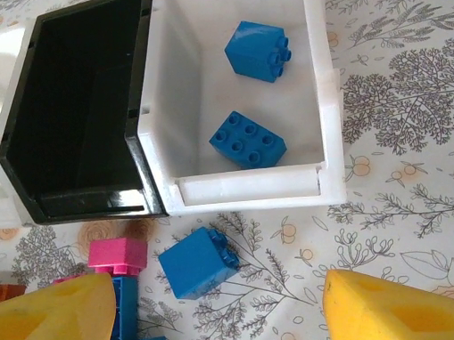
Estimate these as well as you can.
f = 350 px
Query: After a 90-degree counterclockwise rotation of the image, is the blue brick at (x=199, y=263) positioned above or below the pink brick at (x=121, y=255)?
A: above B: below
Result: A
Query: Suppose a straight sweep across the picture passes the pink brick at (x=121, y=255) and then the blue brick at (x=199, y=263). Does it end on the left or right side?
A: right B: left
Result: A
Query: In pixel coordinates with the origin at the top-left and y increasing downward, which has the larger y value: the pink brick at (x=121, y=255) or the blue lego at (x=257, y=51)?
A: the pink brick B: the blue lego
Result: A
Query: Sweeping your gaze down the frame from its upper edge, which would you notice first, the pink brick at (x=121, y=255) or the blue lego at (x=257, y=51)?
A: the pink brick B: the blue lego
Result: B
